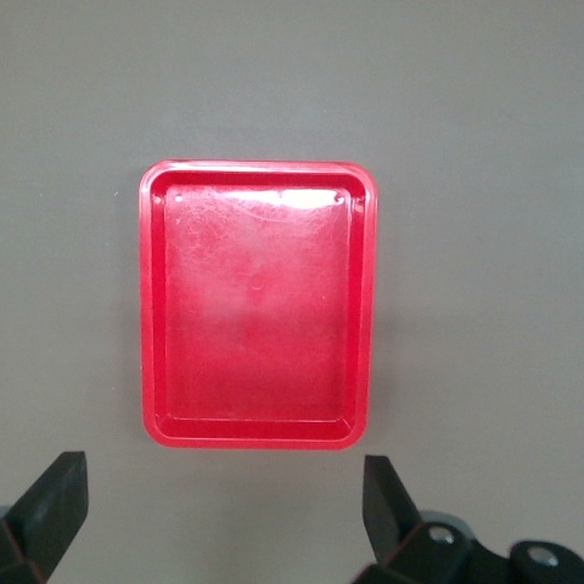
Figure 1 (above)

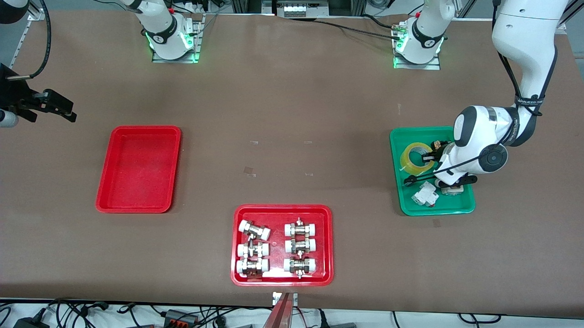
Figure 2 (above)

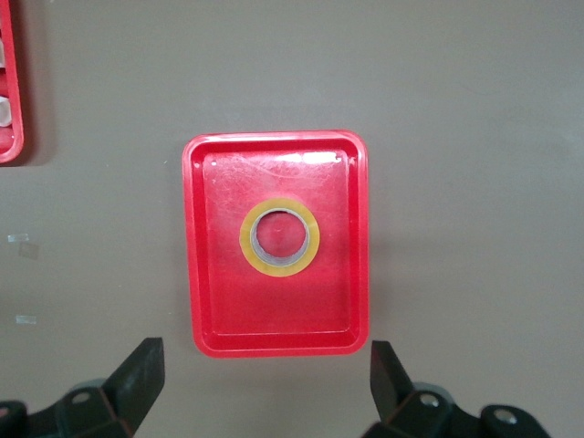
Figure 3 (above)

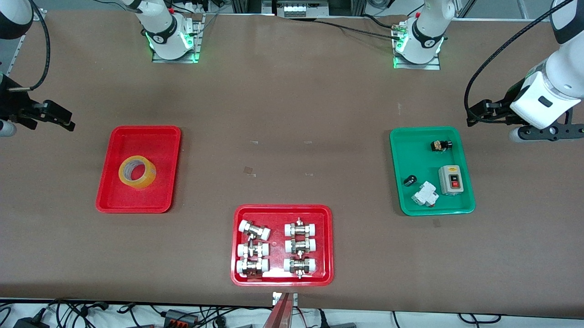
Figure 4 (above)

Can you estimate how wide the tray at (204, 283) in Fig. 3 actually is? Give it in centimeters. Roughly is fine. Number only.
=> 27
